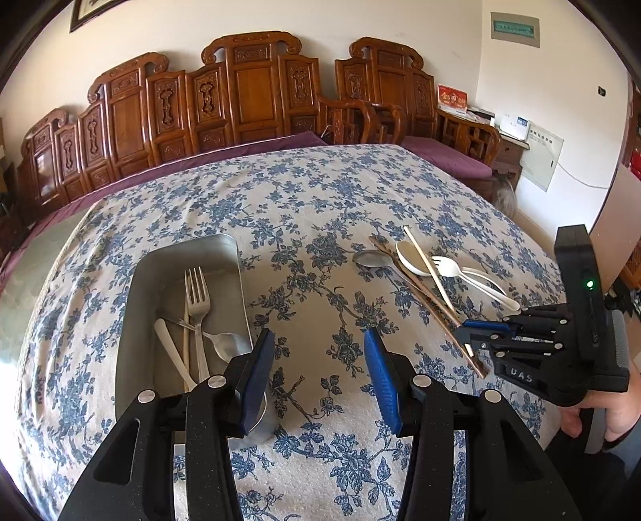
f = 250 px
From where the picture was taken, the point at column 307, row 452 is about 0.153 m away.
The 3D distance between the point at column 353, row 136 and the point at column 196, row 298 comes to 0.875 m.
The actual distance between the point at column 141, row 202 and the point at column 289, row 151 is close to 0.411 m.
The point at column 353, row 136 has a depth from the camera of 0.859 m.
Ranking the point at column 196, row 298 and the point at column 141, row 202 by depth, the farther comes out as the point at column 141, row 202.
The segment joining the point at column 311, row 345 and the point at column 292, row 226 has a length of 0.195 m.
